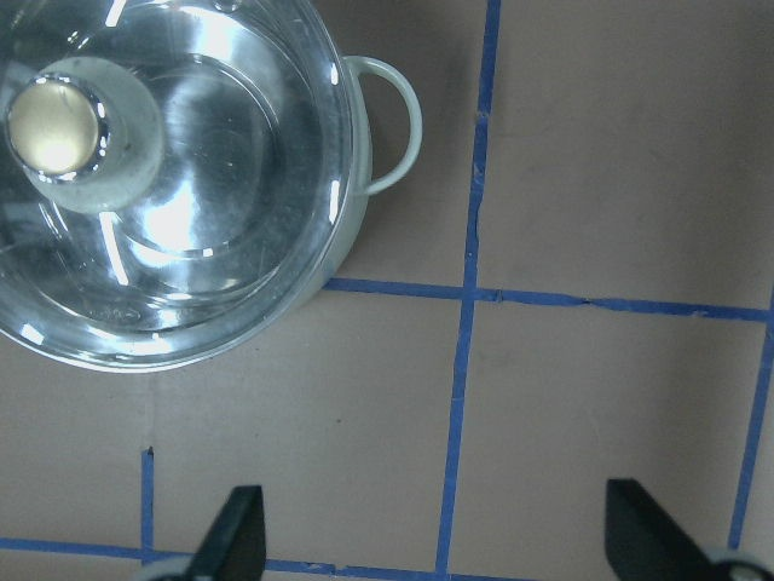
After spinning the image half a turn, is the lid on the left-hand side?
no

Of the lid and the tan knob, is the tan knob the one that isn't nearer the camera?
no

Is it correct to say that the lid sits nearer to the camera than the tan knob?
no

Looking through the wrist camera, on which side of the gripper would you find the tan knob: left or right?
left

